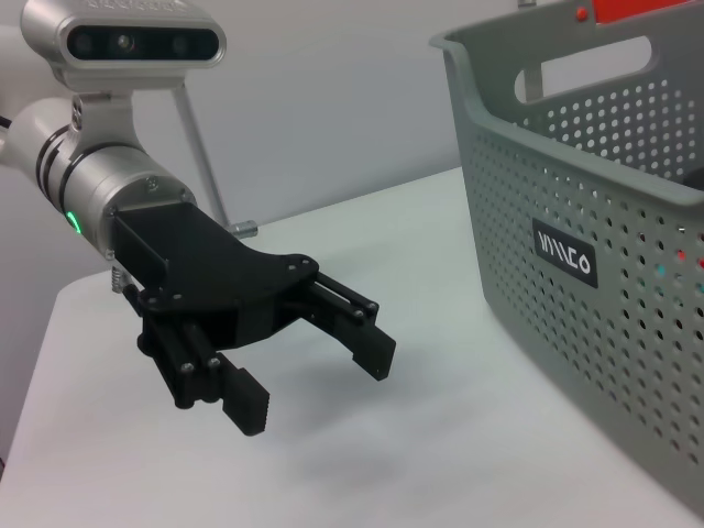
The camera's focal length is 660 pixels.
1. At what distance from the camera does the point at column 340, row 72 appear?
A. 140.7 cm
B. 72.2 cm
B.
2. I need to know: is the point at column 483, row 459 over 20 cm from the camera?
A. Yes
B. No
A.
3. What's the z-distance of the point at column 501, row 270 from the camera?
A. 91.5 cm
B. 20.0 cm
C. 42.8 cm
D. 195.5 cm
C.
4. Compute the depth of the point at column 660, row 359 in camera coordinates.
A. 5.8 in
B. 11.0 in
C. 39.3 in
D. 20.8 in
B.
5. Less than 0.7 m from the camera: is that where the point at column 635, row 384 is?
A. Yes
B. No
A.
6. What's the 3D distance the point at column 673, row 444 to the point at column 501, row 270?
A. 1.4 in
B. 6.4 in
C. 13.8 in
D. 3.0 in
B.
